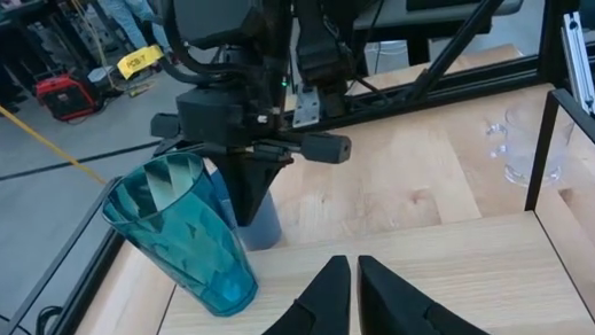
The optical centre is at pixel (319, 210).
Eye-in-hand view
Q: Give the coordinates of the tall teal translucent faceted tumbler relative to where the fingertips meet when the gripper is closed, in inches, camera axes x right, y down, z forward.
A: (-4.7, 0.0, 7.5)
